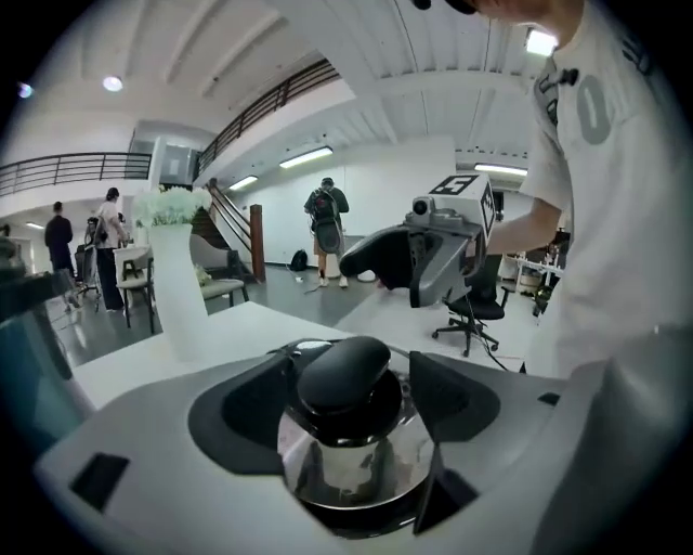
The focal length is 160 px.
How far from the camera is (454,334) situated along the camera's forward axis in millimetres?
1540

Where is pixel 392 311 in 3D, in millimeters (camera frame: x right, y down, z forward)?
(556, 467, 2119)

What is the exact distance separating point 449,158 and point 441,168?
0.233m

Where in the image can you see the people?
(326, 184)

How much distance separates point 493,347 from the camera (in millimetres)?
1215

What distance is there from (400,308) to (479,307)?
3.644ft

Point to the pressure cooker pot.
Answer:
[24,357]

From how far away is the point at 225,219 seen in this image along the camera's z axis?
2.852m

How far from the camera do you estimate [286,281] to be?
2.700m

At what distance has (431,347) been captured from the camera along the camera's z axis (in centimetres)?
138.0

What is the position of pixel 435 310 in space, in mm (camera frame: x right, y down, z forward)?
(1187, 475, 2118)

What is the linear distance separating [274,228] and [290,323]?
4.063m

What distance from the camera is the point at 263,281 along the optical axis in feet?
8.522

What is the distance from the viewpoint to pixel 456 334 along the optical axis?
153.0cm

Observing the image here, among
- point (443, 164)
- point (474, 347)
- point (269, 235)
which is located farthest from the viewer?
point (269, 235)

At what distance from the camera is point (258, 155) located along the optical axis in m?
2.526

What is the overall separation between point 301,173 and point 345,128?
1477 millimetres

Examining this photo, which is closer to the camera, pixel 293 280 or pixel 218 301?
pixel 218 301

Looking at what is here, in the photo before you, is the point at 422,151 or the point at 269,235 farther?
the point at 269,235
